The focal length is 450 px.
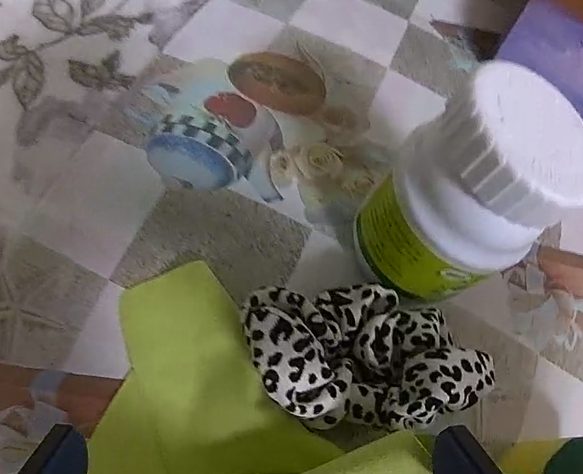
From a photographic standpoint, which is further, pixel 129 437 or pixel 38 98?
pixel 38 98

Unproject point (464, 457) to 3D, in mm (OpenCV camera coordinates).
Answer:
(42, 50, 89)

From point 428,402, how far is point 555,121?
96mm

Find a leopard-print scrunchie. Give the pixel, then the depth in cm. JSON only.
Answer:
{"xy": [361, 364], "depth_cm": 15.7}

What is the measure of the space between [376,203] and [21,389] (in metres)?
0.156

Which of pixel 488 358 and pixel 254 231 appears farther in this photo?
pixel 254 231

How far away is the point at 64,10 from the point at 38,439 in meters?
0.247

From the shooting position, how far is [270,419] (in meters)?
0.153

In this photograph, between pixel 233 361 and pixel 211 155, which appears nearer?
pixel 233 361

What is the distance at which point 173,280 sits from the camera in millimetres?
173

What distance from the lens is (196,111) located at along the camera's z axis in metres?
0.212

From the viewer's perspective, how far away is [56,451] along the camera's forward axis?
8.3cm

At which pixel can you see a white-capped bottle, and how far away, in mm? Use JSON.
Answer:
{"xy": [470, 186], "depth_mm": 116}

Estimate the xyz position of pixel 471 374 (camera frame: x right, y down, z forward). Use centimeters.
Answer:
(6.1, 4.4, 13.6)

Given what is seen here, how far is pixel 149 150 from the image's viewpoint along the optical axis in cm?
19.8

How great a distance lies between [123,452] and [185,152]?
13.3 centimetres

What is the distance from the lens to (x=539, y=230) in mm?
125

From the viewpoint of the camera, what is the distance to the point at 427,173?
0.131 m

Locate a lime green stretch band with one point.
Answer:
(209, 425)

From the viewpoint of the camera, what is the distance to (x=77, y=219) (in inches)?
7.02
